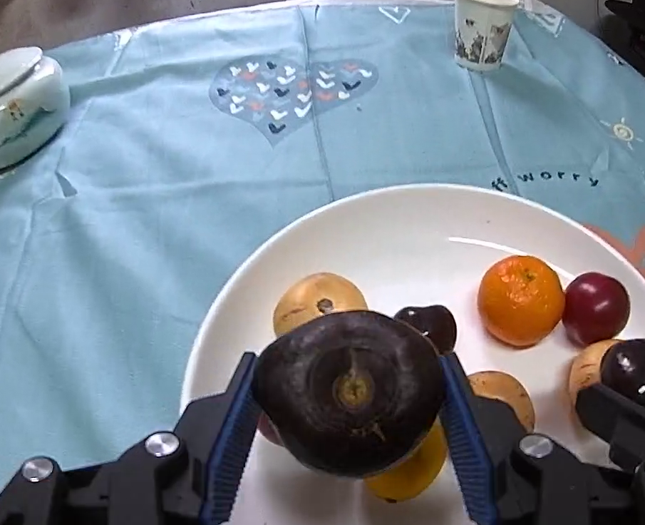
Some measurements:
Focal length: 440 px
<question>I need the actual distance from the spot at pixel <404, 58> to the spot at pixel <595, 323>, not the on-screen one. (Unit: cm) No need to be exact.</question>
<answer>35 cm</answer>
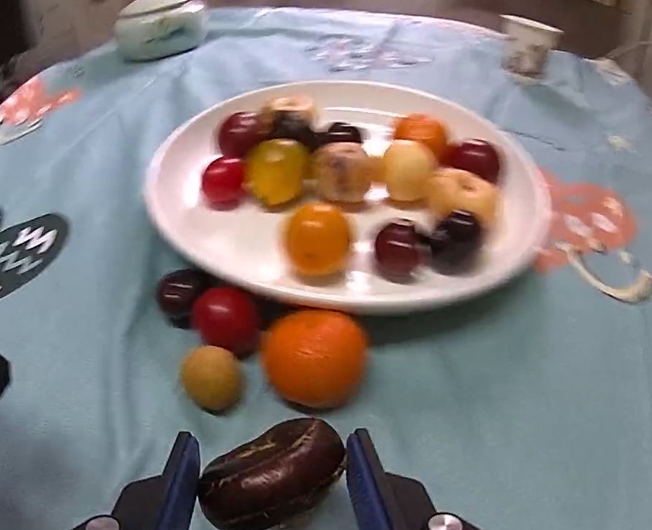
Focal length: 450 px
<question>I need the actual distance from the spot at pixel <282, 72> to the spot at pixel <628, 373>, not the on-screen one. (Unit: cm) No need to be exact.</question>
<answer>45 cm</answer>
